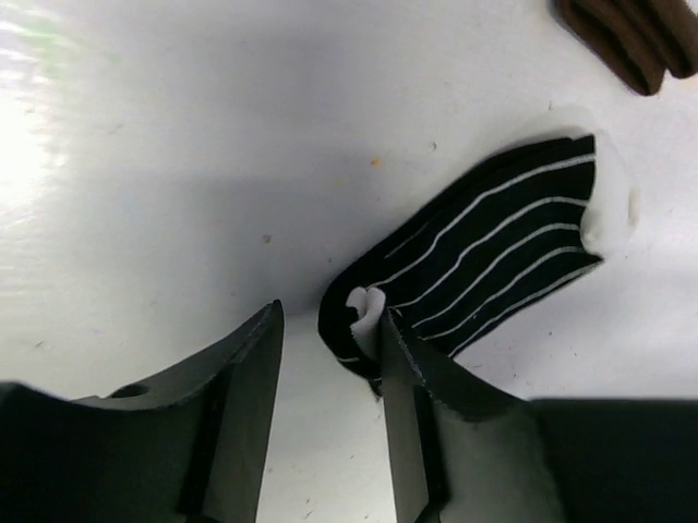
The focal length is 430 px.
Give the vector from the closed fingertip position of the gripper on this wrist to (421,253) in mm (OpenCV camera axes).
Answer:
(34, -22, 14)

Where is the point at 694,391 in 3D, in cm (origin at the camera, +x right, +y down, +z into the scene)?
(31.6, 11.6, 38.5)

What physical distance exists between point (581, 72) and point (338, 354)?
0.138 meters

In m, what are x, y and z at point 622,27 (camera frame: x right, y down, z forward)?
(0.089, -0.077, 0.137)

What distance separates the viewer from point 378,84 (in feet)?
0.420

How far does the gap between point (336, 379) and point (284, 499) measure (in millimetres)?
85

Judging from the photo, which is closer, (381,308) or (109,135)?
(109,135)

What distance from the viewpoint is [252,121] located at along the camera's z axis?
120 mm

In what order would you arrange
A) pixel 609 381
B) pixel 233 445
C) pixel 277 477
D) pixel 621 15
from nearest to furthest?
pixel 233 445 < pixel 621 15 < pixel 277 477 < pixel 609 381

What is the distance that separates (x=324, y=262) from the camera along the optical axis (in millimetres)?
154

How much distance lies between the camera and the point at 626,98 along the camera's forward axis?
0.168 m

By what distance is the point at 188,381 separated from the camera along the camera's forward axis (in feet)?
0.267

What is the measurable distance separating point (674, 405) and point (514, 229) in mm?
146

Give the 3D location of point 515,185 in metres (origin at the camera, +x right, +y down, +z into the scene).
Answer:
(0.064, -0.030, 0.162)

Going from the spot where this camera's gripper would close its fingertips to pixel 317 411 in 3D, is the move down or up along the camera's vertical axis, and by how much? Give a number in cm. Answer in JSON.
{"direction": "down", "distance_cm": 5.0}

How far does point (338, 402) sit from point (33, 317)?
0.411 ft

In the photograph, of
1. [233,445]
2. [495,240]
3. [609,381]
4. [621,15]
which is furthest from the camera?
[609,381]

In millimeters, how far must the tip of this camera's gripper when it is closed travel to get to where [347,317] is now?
12

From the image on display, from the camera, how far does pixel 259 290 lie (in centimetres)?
15.0

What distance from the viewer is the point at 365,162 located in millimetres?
140

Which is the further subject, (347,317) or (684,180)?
(684,180)

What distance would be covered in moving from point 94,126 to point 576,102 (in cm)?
16.2

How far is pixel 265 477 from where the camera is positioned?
0.207m

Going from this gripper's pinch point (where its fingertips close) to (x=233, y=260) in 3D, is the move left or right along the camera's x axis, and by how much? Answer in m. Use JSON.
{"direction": "left", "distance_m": 0.031}

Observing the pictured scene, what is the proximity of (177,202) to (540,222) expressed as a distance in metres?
0.138

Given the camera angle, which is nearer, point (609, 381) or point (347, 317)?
point (347, 317)

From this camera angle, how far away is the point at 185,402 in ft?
0.216
